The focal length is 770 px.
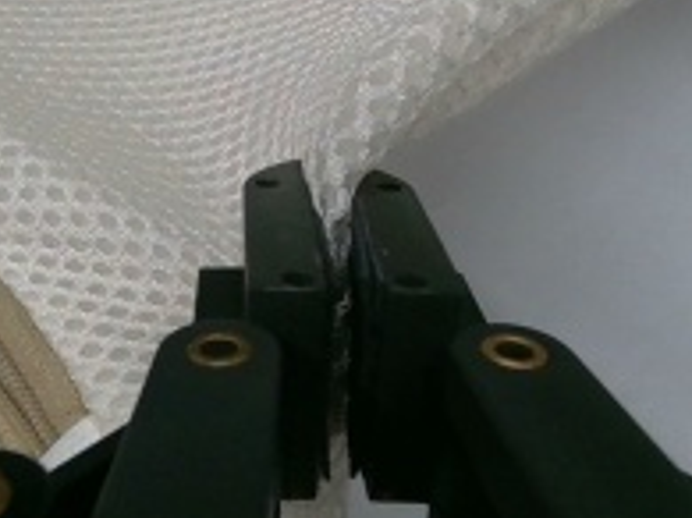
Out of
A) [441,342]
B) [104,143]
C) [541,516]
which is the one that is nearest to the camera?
[541,516]

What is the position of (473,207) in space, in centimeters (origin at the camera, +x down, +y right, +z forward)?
(-1.2, 2.7, 17.3)

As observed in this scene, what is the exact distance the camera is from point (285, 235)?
0.087 metres

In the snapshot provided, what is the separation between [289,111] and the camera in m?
0.163

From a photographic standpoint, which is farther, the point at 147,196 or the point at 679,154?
the point at 679,154

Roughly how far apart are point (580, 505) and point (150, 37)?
0.497ft

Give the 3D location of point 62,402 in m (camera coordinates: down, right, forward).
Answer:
(0.019, -0.038, 0.101)

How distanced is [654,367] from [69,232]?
10.7 centimetres

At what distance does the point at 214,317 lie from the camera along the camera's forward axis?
0.083m

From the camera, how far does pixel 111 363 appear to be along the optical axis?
0.101 meters

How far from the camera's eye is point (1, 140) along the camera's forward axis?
13.2 cm

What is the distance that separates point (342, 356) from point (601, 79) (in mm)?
130

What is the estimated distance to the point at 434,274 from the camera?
7.9 centimetres

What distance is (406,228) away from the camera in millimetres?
88

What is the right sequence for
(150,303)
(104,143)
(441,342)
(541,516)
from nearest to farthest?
(541,516) → (441,342) → (150,303) → (104,143)

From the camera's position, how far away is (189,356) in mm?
69

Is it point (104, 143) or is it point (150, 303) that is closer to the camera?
point (150, 303)

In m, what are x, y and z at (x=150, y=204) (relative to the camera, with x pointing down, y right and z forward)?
(-0.010, -0.034, 0.132)

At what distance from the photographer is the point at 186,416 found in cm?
6.2

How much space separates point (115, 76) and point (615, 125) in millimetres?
115

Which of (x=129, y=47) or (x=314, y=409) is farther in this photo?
(x=129, y=47)
